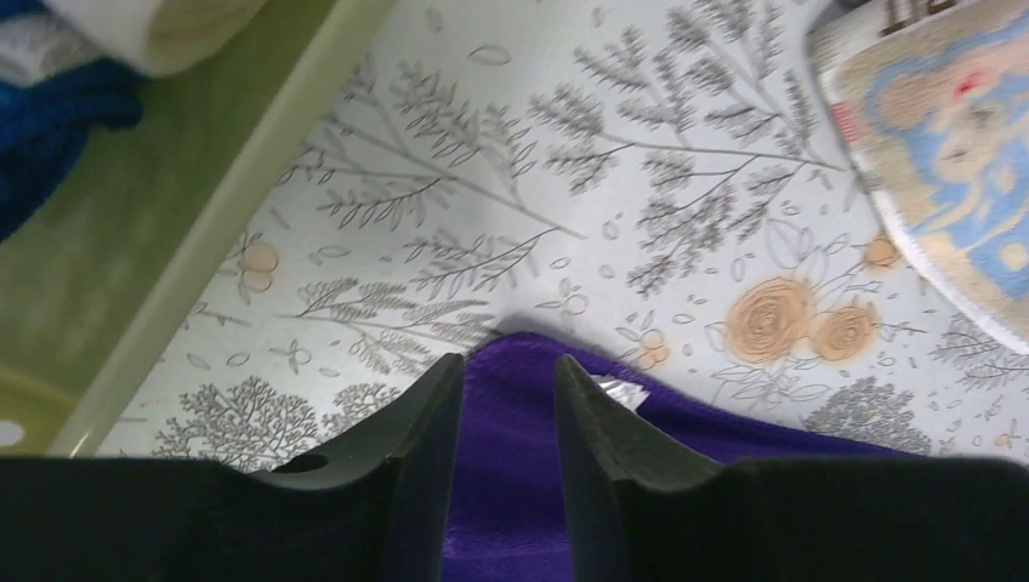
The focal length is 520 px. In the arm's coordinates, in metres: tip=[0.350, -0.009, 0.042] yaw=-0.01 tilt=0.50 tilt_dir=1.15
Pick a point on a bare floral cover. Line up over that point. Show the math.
Bare floral cover: pixel (569, 175)
Where the gripper would land: (486, 308)
Offset right in the image ≈ 0.029 m
Offset up in the image ≈ 0.045 m
Image right, in the arm's axes = (cos(yaw), sin(yaw)) = (cos(-0.01), sin(-0.01)) = (1.000, -0.010)
Image up, in the arm's axes = (-sin(yaw), cos(yaw)) = (0.010, 1.000)
Move = offset right · image right + offset up · image up = 0.029 · (1.000, -0.010) + 0.045 · (0.010, 1.000) = (0.029, 0.045) m
New position = tip + move = (0.350, -0.009) + (0.029, 0.045) = (0.379, 0.036) m
Length of the move = √(0.029² + 0.045²) = 0.054 m
Already lined up (within 0.02 m)? 0.054 ≥ 0.02, so no
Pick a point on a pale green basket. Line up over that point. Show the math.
Pale green basket: pixel (112, 257)
Where the gripper would land: (486, 308)
Offset right in the image ≈ -0.110 m
Offset up in the image ≈ 0.027 m
Image right, in the arm's axes = (cos(yaw), sin(yaw)) = (cos(-0.01), sin(-0.01)) = (1.000, -0.010)
Image up, in the arm's axes = (-sin(yaw), cos(yaw)) = (0.010, 1.000)
Move = offset right · image right + offset up · image up = -0.110 · (1.000, -0.010) + 0.027 · (0.010, 1.000) = (-0.110, 0.028) m
New position = tip + move = (0.350, -0.009) + (-0.110, 0.028) = (0.240, 0.019) m
Length of the move = √((-0.110)² + 0.028²) = 0.114 m
Already lined up (within 0.02 m)? 0.114 ≥ 0.02, so no
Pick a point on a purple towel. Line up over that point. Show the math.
Purple towel: pixel (505, 528)
Where the gripper would land: (486, 308)
Offset right in the image ≈ 0.003 m
Offset up in the image ≈ -0.084 m
Image right, in the arm's axes = (cos(yaw), sin(yaw)) = (cos(-0.01), sin(-0.01)) = (1.000, -0.010)
Image up, in the arm's axes = (-sin(yaw), cos(yaw)) = (0.010, 1.000)
Move = offset right · image right + offset up · image up = 0.003 · (1.000, -0.010) + (-0.084) · (0.010, 1.000) = (0.002, -0.084) m
New position = tip + move = (0.350, -0.009) + (0.002, -0.084) = (0.352, -0.093) m
Length of the move = √(0.002² + (-0.084)²) = 0.084 m
Already lined up (within 0.02 m)? 0.084 ≥ 0.02, so no
